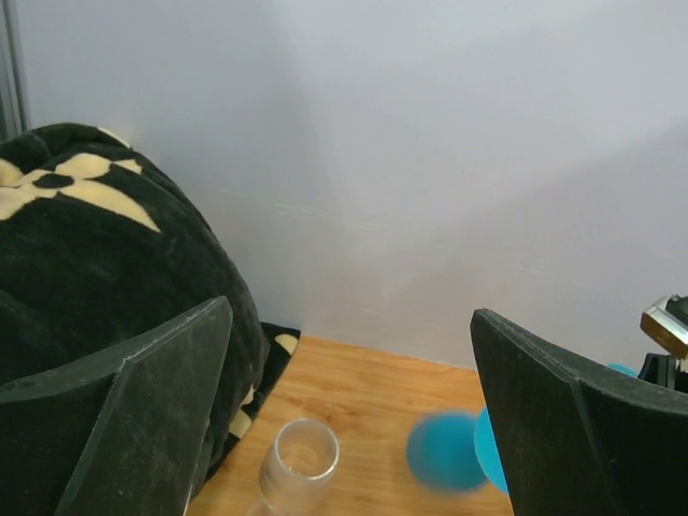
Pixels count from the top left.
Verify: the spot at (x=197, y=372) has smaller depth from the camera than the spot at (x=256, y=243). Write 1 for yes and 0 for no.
1

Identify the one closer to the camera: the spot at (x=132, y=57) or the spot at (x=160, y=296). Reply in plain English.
Pretty sure it's the spot at (x=160, y=296).

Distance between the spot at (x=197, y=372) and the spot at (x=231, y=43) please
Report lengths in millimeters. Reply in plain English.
Roughly 445 mm in a straight line.

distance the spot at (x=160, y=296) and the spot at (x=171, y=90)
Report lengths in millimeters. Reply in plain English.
Roughly 277 mm in a straight line.

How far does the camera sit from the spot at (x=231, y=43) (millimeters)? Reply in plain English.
Depth: 461 mm.

